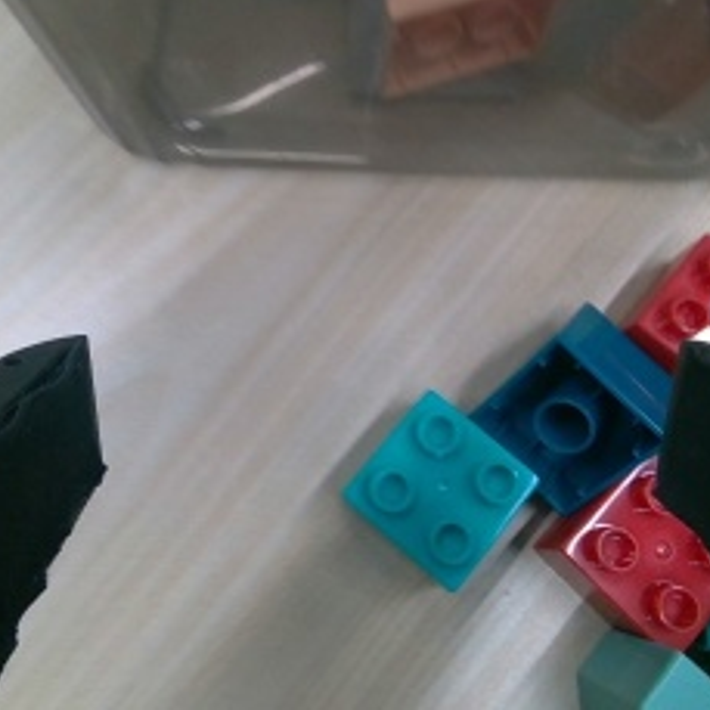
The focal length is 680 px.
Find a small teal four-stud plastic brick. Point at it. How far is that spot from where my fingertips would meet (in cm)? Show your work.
Where the fingertips would meet: pixel (376, 383), depth ≈ 11.4 cm
Small teal four-stud plastic brick: pixel (441, 488), depth ≈ 14.6 cm
Ahead = object depth − fingertip depth = 14.6 − 11.4 = 3.2 cm
Right of the fingertips ≈ 1.7 cm
Down from the fingertips ≈ 2.5 cm
Distance = √(ahead² + right² + down²) = √(3.2² + 1.7² + 2.5²) = 4.4 cm
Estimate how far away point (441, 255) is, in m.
0.18
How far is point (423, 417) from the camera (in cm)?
14.7
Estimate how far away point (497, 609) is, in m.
0.16
